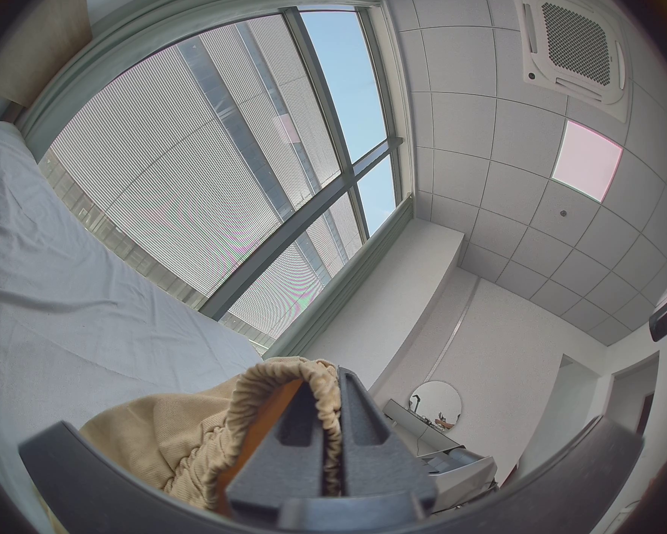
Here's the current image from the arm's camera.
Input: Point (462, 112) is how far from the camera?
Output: Depth: 129.7 cm.
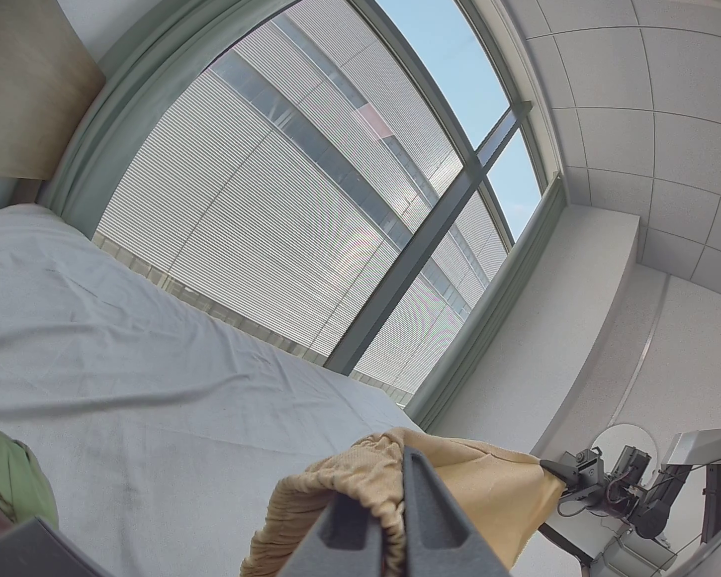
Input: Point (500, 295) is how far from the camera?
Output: Depth: 190.5 cm.
